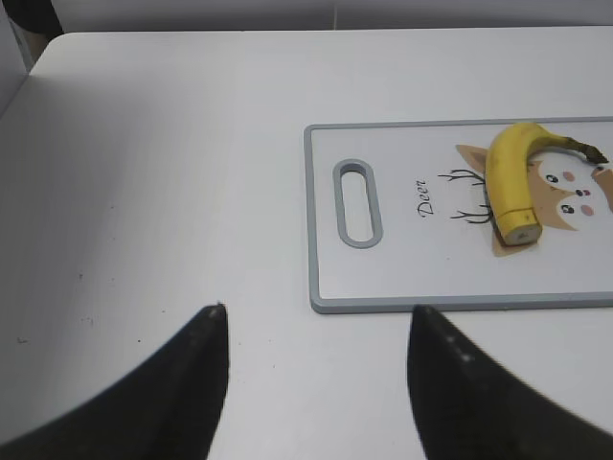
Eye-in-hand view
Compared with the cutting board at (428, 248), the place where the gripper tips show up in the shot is lower.
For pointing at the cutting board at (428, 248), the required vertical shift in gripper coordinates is down.
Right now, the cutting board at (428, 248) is 317mm from the gripper tips.
